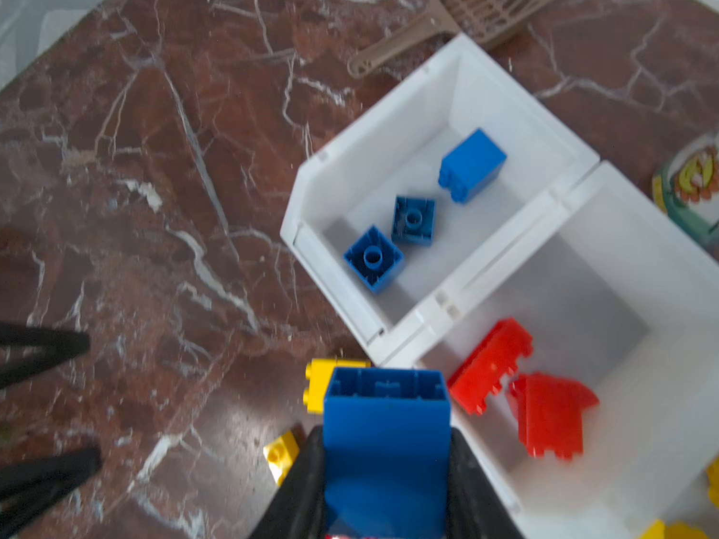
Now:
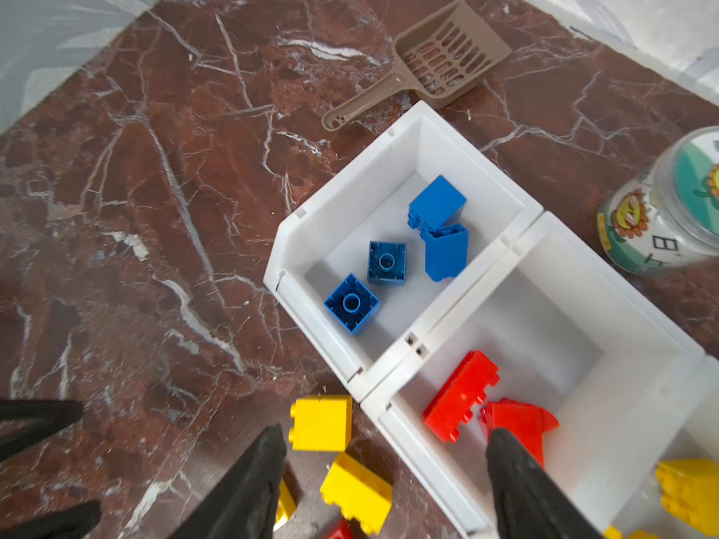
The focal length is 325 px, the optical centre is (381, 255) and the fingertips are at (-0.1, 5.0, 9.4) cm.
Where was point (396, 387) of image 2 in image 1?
[420, 352]
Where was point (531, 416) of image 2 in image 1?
[569, 392]
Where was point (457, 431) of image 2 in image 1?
[484, 403]
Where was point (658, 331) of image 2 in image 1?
out of view
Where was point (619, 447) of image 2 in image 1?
[674, 430]
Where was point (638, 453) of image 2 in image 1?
[698, 438]
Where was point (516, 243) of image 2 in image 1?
[567, 197]
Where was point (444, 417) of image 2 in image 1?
[471, 388]
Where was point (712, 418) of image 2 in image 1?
out of view
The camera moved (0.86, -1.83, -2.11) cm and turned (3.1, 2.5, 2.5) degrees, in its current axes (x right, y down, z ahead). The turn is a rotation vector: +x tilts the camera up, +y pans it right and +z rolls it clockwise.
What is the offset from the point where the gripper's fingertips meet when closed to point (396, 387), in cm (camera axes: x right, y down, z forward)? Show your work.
Same point in image 1: (420, 352)
Lens distortion: small, but non-square pixels can throw off triangulation
Depth by eye ~ 20.8 cm
Right of the camera ~ 1.0 cm
Down from the camera ~ 7.9 cm
Offset = (right, down, depth) - fingertips = (1.0, 7.9, 20.8) - (-0.1, 5.0, 9.4) = (1.1, 2.9, 11.4) cm
Between the fingers? no
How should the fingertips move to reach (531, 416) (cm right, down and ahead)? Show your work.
Same point in image 1: (569, 392)
Lens distortion: small
Corrected for the turn = (569, 392) rotated by (-3.1, -2.5, -2.5) degrees = (561, 401)
Shift in x = 561 - 531 = 30 px
Pixels from centre = 561 - 381 = 180 px
Depth = (focal length * move right - pixels from centre * move ahead) / shift = (325 * 0.86 - 180 * (-2.11)) / 30 = (279.5 - (-379.8)) / 30 = 659.3 / 30 = 22.0 cm
Right of the camera ~ 10.2 cm
Down from the camera ~ 10.3 cm
Offset = (right, down, depth) - fingertips = (10.2, 10.3, 22.0) - (-0.1, 5.0, 9.4) = (10.3, 5.3, 12.6) cm
Between the fingers? no
